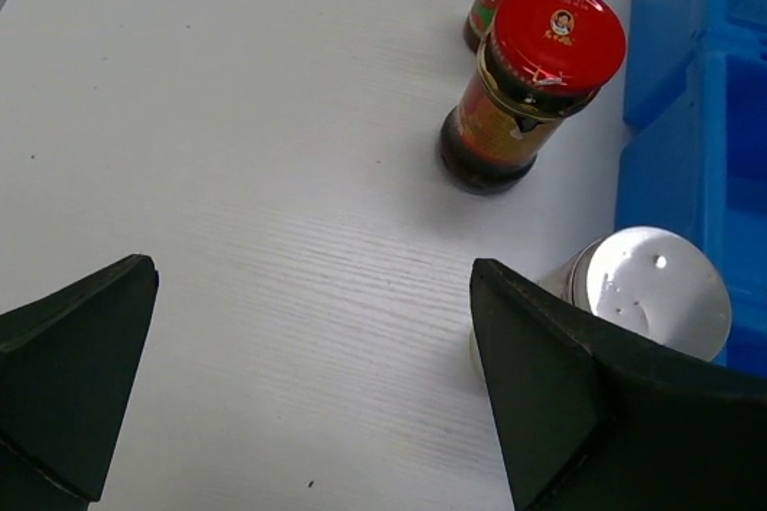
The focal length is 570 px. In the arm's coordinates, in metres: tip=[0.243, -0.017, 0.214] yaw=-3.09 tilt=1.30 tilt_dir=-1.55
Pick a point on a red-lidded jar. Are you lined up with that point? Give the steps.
Red-lidded jar: at (553, 45)
Going straight down, the gripper lands at: (289, 373)
Offset right in the picture ≈ 0.119 m
Offset up in the picture ≈ 0.136 m
Picture right, in the arm's axes = (cos(yaw), sin(yaw)) = (cos(-3.09), sin(-3.09)) = (-0.999, -0.052)
Picture up, in the arm's axes = (-sin(yaw), cos(yaw)) = (0.052, -0.999)
Move = offset right · picture right + offset up · picture up = 0.119 · (-0.999, -0.052) + 0.136 · (0.052, -0.999) = (-0.112, -0.142) m
New position = tip + move = (0.243, -0.017) + (-0.112, -0.142) = (0.131, -0.159) m
Length of the move = √((-0.112)² + (-0.142)²) = 0.181 m
Lined up (within 0.02 m)? 0.181 ≥ 0.02, so no
